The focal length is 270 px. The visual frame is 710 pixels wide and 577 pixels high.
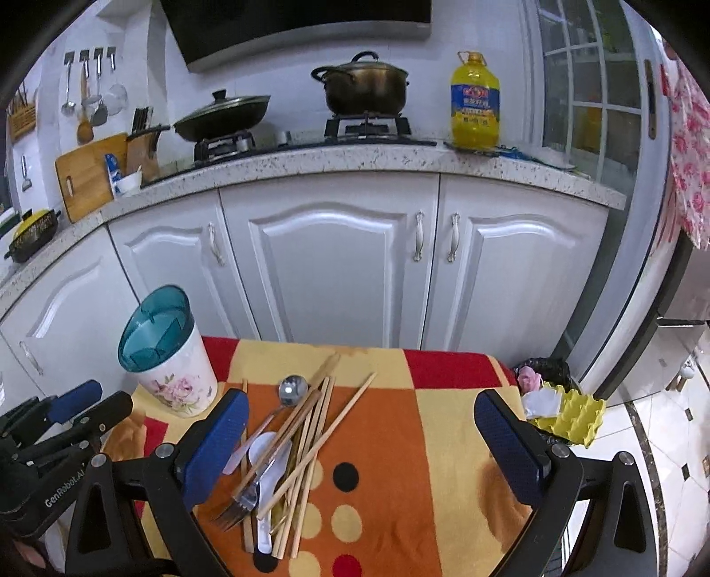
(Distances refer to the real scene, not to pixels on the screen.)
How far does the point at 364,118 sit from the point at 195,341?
62.4 cm

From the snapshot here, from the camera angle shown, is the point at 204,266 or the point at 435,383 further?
the point at 204,266

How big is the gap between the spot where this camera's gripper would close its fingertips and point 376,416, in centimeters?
20.6

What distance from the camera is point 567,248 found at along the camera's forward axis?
49.0cm

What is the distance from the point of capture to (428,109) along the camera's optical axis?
749mm

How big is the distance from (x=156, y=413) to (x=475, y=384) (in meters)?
0.465

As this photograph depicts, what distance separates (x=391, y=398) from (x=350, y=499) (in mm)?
140

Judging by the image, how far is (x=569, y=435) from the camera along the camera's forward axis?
0.456 metres

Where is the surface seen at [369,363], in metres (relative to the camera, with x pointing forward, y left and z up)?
(0.380, -0.017, -0.069)

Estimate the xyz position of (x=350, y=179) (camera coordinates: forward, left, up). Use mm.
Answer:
(459, 14, 246)

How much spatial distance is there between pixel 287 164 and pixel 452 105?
2.165 feet

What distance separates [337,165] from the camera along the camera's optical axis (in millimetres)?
423

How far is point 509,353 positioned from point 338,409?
61.9 cm

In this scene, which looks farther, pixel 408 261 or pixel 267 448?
pixel 408 261

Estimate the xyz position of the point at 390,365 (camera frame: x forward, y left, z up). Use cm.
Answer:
(37.5, -4.6, -7.1)

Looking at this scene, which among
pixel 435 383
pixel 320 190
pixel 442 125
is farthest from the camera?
pixel 442 125

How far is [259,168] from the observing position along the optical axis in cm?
43.0

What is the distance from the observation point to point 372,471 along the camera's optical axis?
259 millimetres

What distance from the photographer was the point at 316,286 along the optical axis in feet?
2.040

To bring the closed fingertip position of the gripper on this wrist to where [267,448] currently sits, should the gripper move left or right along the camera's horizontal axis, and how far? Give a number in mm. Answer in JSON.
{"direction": "left", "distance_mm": 101}

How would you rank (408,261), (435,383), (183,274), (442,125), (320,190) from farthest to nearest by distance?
(442,125) > (183,274) > (408,261) > (320,190) > (435,383)

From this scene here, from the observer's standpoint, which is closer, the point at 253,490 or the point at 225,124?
the point at 253,490

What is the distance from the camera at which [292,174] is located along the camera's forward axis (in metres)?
0.438

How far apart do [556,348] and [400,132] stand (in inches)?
32.34

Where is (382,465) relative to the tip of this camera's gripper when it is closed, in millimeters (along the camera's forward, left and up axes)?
(135, -26, -127)

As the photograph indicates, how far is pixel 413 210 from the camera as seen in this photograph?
490 mm

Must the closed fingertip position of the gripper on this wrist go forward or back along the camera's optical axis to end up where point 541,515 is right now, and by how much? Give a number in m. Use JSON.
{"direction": "back", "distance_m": 0.088}
